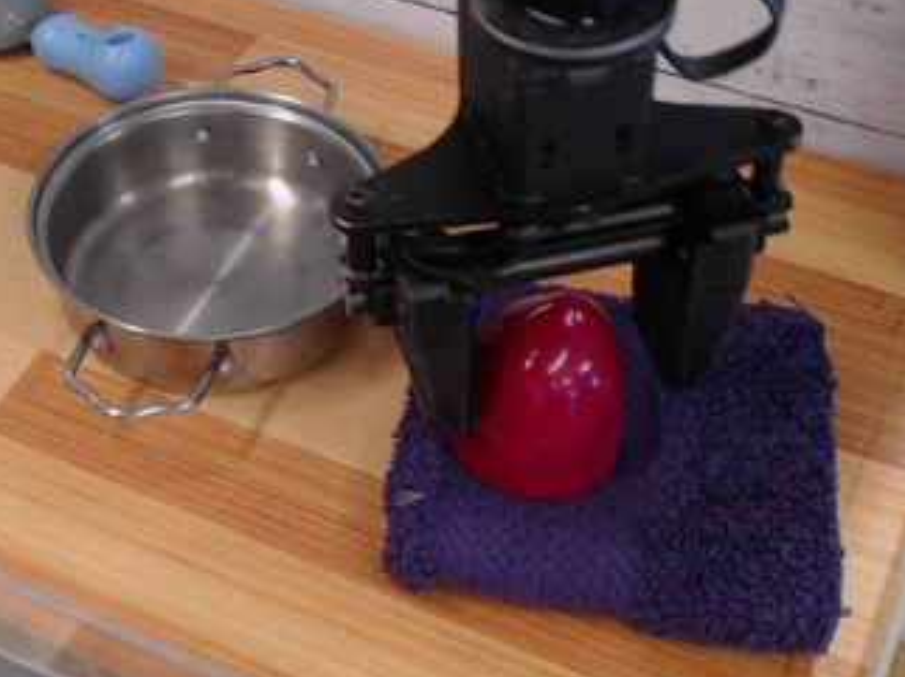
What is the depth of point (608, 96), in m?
0.341
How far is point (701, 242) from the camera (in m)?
0.370
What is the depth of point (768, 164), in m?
0.373
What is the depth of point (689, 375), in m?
0.399
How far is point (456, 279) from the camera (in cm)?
36.8
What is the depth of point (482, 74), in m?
0.363
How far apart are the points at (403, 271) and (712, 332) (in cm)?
7.7
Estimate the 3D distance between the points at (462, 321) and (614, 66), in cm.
6.7
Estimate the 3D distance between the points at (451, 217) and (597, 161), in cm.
3.2
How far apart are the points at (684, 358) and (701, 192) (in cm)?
4.3
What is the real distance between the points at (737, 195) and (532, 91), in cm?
6.6
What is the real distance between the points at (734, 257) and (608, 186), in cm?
3.8
